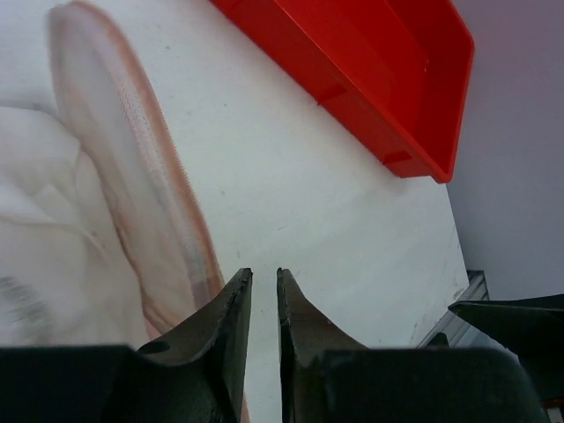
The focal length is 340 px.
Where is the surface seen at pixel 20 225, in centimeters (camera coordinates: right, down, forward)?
(-13.8, 0.6, 17.6)

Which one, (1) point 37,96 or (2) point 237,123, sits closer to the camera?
(1) point 37,96

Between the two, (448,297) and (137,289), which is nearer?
(137,289)

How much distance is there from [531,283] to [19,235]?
2.565ft

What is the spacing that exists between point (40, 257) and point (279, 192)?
0.254 m

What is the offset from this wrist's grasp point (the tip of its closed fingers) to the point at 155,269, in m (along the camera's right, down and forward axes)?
(-0.078, 0.011, 0.075)

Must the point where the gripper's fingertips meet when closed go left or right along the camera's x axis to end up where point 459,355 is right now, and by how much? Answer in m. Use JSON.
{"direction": "right", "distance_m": 0.025}

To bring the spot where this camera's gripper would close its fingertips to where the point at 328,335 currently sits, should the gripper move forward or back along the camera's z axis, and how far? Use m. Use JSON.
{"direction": "back", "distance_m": 0.070}

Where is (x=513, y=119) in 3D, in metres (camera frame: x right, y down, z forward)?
(0.387, -0.163, 0.584)

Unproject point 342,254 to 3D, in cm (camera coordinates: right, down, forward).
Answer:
(7.2, 5.3, 45.5)

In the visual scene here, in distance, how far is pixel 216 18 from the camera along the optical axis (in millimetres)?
360

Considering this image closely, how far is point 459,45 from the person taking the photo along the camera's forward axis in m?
0.584

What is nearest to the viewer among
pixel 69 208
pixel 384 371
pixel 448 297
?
pixel 384 371

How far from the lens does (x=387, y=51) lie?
0.549 meters

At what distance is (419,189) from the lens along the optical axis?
588 mm

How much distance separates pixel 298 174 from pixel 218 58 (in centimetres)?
15.5

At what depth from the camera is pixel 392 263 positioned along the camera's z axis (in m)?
0.525

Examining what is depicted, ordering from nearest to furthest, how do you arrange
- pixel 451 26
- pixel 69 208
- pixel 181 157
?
1. pixel 69 208
2. pixel 181 157
3. pixel 451 26

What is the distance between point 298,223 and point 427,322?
32.6 cm

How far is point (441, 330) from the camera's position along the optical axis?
597mm

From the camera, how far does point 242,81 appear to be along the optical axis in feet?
1.233

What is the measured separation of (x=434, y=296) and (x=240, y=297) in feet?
1.864

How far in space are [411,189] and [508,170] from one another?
20.2 cm

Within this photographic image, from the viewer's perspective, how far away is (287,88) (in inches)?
16.37

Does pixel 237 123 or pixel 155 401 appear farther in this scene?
pixel 237 123

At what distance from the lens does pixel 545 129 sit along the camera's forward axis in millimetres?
557

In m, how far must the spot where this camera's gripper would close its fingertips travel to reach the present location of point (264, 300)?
0.235
